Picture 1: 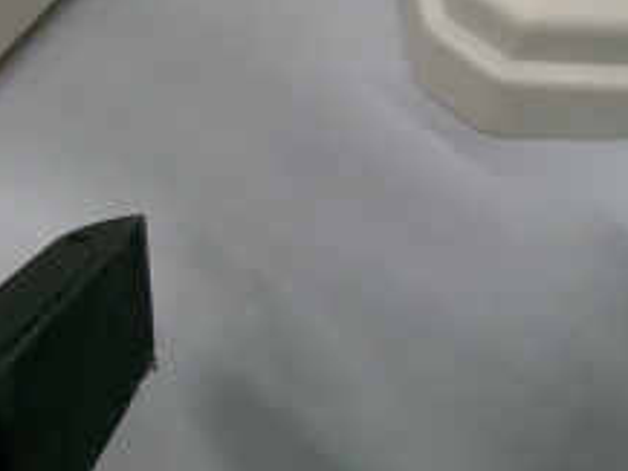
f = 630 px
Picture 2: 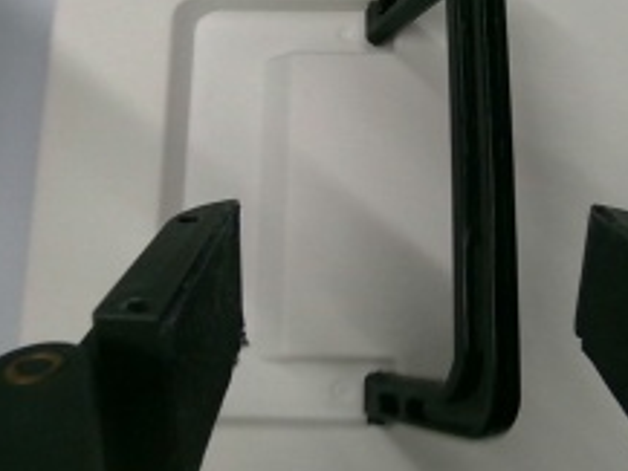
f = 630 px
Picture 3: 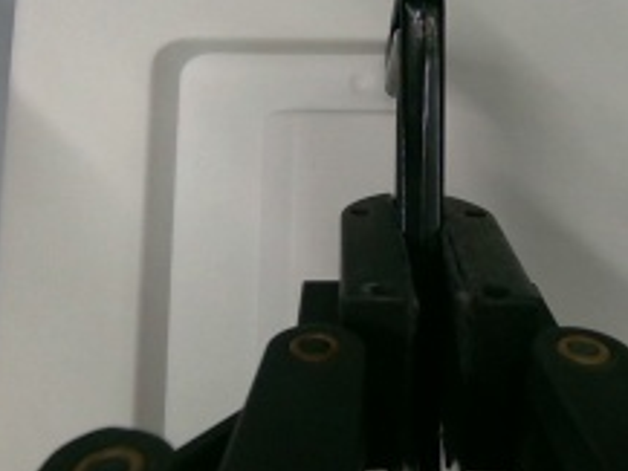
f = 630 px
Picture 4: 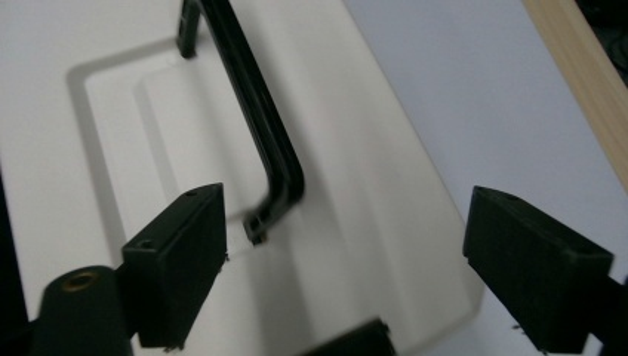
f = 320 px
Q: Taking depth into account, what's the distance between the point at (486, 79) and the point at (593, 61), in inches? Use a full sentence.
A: The actual distance between the point at (486, 79) and the point at (593, 61) is close to 5.0 in.
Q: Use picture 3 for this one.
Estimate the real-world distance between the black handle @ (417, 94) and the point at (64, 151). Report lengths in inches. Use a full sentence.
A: Measured in 3D, the distance from the black handle @ (417, 94) to the point at (64, 151) is 4.1 in.
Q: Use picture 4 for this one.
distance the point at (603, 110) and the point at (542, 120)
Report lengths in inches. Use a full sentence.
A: As the crow flies, the point at (603, 110) to the point at (542, 120) is 2.8 in.
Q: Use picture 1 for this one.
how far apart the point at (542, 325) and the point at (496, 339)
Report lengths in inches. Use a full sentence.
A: In the real scene, the point at (542, 325) and the point at (496, 339) are separated by 0.4 in, point to point.
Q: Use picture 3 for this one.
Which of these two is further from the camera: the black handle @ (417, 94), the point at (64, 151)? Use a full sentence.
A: Of the black handle @ (417, 94) and the point at (64, 151), the one farther from the camera is the point at (64, 151).
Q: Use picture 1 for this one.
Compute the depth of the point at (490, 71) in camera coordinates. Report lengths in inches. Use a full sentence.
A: From where the picture was taken, the point at (490, 71) is about 4.6 in away.
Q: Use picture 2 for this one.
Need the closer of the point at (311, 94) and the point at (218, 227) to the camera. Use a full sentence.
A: The point at (311, 94) and the point at (218, 227) differ in depth, and the closer of them is the point at (218, 227).
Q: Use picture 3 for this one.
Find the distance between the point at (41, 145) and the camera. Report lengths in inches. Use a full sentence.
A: The estimated depth of the point at (41, 145) from the camera is 6.3 in.
